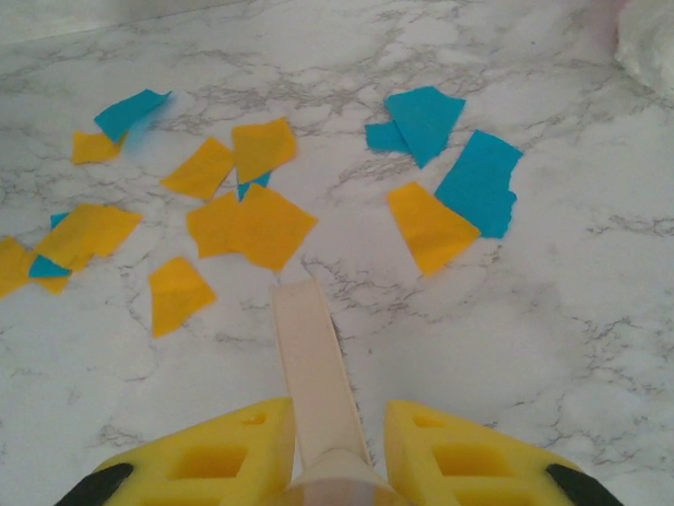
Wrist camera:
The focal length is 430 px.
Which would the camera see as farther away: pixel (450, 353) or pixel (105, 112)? pixel (105, 112)
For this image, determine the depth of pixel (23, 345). 325mm
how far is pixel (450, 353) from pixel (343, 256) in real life 104mm
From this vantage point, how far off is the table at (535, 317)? 287mm
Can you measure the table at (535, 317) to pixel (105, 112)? 431mm
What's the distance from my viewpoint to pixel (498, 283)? 301mm
